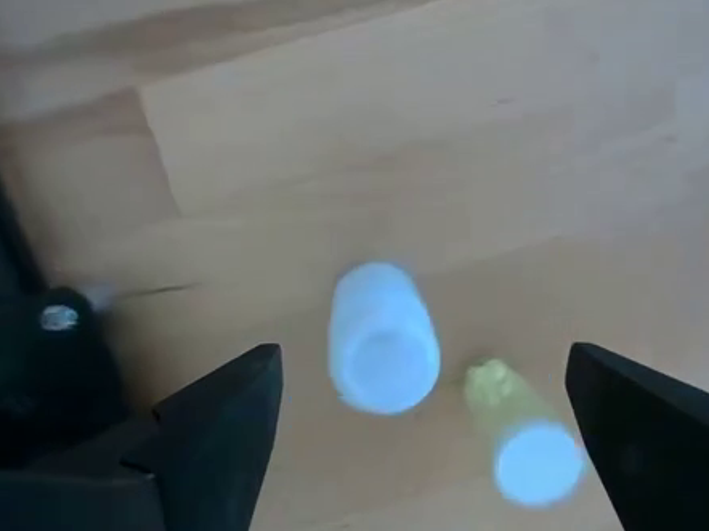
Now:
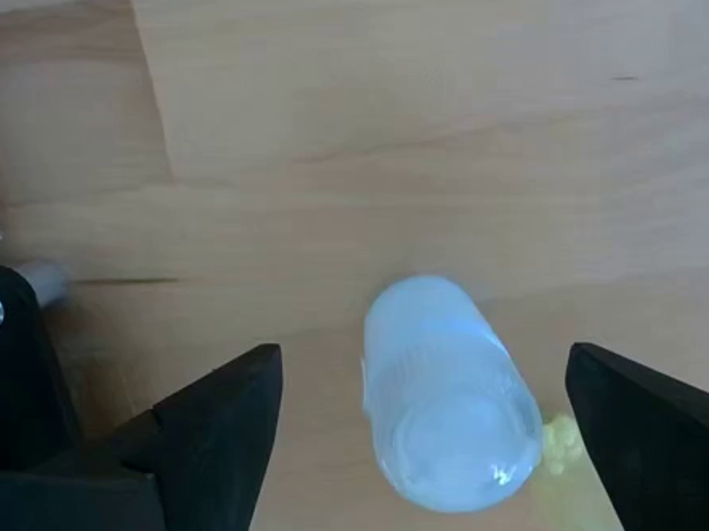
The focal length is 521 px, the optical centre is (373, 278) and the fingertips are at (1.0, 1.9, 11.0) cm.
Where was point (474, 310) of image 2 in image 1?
[410, 283]
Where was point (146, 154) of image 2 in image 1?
[160, 197]
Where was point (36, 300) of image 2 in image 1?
[93, 310]
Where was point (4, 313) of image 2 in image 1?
[76, 319]
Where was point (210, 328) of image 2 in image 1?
[221, 317]
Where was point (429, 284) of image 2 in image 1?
[374, 270]
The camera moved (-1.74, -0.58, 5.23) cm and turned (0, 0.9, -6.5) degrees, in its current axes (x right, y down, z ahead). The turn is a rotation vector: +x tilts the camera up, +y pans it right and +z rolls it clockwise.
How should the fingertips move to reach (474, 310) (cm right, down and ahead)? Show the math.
Same point in image 1: (410, 283)
Lens distortion: small
Without the rotation = (410, 283) rotated by (0, -0.9, 6.5) degrees = (401, 287)
Parallax in x = 401 - 474 = -73 px
Pixels from centre = 401 - 373 = 28 px
Depth = (focal length * move right - pixels from centre * move ahead) / parallax = (521 * (-1.74) - 28 * 5.23) / (-73) = (-906.54 - 146.44) / (-73) = -1052.98 / (-73) = 14.4 cm
Right of the camera = (x - centre x) * depth / focal length = (474 - 373) * 14.4 / 521 = 2.8 cm
Down from the camera = (y - centre y) * depth / focal length = (310 - 278) * 14.4 / 521 = 0.9 cm
Offset = (right, down, depth) - fingertips = (2.8, 0.9, 14.4) - (1.0, 1.9, 11.0) = (1.8, -1.0, 3.4) cm
Would the fingertips close on that exact spot? no
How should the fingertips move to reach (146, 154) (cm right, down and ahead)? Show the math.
Same point in image 1: (160, 197)
Lens distortion: small
Without the rotation = (160, 197) rotated by (0, -0.9, 6.5) degrees = (161, 172)
Parallax in y = 172 - 154 = 18 px
Pixels from centre = 172 - 278 = -106 px
Depth = (focal length * move down - pixels from centre * move ahead) / parallax = (521 * (-0.58) - (-106) * 5.23) / 18 = (-302.18 - (-554.38)) / 18 = 252.2 / 18 = 14.0 cm
Right of the camera = (x - centre x) * depth / focal length = (146 - 373) * 14.0 / 521 = -6.1 cm
Down from the camera = (y - centre y) * depth / focal length = (154 - 278) * 14.0 / 521 = -3.3 cm
Offset = (right, down, depth) - fingertips = (-6.1, -3.3, 14.0) - (1.0, 1.9, 11.0) = (-7.1, -5.2, 3.0) cm
Would the fingertips close on that exact spot? no
